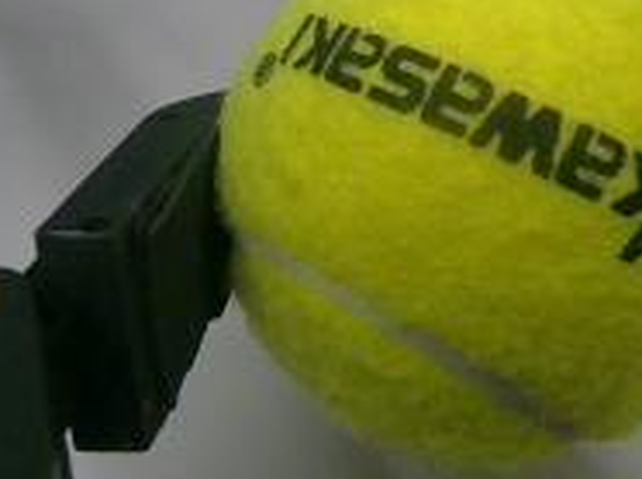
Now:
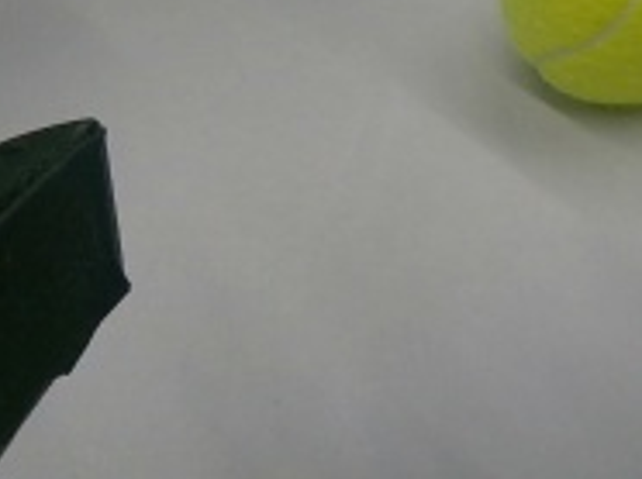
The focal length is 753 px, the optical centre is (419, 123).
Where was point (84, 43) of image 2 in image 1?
[166, 5]
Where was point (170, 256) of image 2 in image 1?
hidden
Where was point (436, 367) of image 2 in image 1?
hidden
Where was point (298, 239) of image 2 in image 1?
hidden
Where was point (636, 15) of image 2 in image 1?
out of view
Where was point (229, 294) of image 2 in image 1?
hidden
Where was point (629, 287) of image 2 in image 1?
out of view
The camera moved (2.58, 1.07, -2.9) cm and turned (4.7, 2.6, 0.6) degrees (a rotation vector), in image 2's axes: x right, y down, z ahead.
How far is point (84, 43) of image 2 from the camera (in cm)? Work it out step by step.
Match in image 1: (166, 5)
Lens distortion: small
With the camera's turn undone = (166, 5) rotated by (-4.7, -2.6, -0.6) degrees = (129, 69)
Disparity in x = 129 - 84 = 45 px
Pixels from centre = 129 - 419 = -290 px
Depth = (focal length * move right - pixels from centre * move ahead) / disparity = (753 * 2.58 - (-290) * (-2.9)) / 45 = (1942.74 - 841) / 45 = 1101.74 / 45 = 24.5 cm
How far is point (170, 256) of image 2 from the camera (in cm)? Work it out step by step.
Match in image 1: hidden, so can't triangulate
Estimated depth ≈ 17.8 cm
